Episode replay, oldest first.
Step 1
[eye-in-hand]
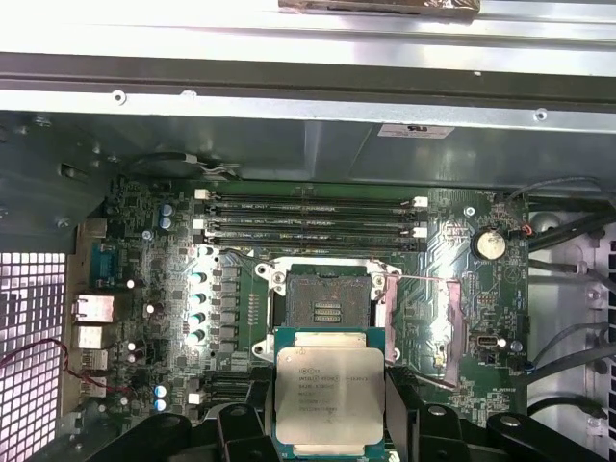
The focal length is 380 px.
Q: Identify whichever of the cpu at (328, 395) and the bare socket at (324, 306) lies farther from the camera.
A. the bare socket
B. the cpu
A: A.
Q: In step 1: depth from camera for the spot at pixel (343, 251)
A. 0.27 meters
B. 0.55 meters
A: A.
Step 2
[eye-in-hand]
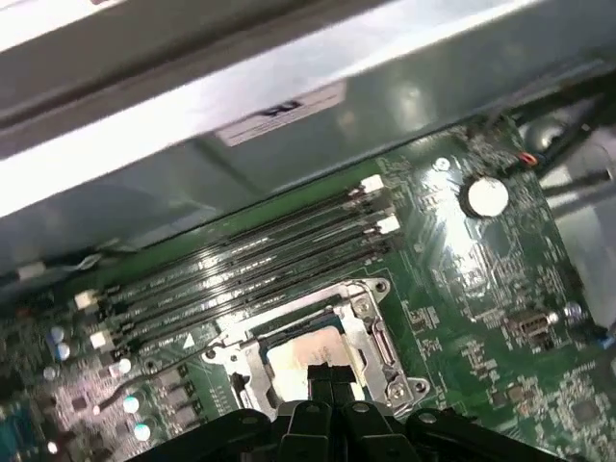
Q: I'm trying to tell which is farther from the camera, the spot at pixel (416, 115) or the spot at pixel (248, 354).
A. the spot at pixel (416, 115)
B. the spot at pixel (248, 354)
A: B.
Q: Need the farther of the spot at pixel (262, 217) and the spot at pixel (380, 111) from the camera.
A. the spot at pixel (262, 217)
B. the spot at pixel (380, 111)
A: A.
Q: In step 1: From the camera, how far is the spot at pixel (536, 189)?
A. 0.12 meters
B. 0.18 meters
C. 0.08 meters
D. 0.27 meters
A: D.
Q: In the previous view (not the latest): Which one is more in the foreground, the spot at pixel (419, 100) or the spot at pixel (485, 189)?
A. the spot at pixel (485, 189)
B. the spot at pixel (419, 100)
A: B.
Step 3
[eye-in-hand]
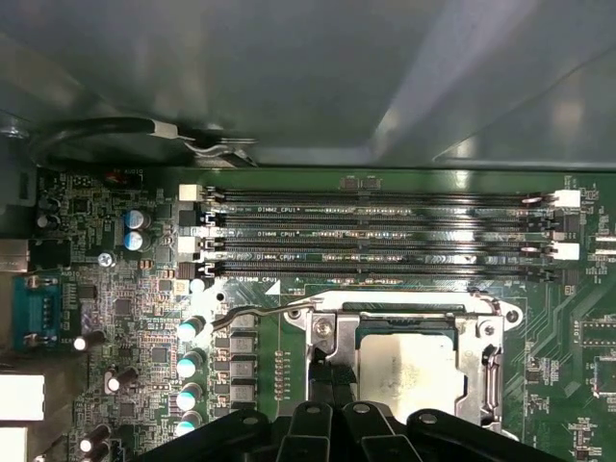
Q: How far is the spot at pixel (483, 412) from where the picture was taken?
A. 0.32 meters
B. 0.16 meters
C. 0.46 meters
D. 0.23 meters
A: B.
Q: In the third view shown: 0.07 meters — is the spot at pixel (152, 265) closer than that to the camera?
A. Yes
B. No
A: B.
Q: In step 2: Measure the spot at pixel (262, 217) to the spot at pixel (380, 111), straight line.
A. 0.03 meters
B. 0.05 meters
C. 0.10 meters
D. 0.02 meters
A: C.
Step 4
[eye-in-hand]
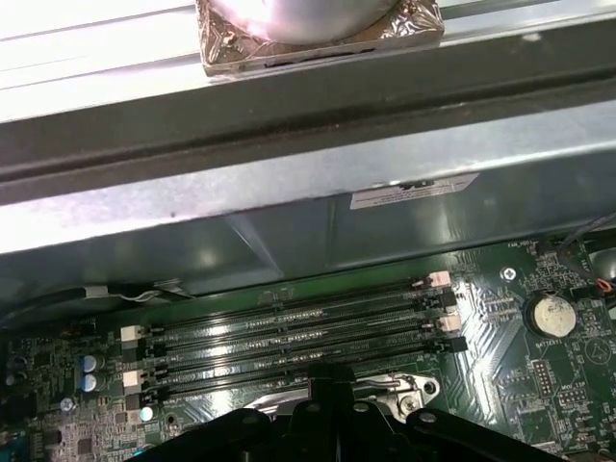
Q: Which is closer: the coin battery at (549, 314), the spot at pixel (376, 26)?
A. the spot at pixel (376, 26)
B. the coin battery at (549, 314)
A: B.
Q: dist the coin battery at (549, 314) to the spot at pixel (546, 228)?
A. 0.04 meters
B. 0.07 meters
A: A.
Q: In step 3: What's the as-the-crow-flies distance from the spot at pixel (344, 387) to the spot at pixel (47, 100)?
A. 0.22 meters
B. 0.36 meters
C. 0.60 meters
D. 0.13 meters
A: D.
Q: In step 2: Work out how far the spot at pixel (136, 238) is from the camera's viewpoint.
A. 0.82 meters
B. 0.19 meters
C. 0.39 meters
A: B.
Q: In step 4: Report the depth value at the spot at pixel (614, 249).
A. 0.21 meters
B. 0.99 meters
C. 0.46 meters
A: A.
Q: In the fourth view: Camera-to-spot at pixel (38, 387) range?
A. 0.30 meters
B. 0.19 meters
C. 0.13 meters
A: B.
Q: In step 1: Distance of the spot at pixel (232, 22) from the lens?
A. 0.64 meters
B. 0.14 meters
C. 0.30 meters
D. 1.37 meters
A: C.
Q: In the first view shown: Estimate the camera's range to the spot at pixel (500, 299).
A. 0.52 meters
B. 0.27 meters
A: B.
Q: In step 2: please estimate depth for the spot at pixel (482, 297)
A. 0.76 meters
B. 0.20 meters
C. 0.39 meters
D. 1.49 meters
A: B.
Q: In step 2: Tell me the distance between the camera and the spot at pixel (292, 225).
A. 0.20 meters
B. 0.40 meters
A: A.
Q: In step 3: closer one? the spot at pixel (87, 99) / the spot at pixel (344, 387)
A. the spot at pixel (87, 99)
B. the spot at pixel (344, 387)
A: A.
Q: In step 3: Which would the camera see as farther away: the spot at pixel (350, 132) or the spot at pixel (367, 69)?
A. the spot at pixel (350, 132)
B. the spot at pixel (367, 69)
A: A.
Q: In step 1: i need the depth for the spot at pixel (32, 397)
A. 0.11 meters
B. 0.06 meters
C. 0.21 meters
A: C.
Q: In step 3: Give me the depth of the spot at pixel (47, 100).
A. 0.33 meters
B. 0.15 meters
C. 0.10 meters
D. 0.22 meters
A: C.
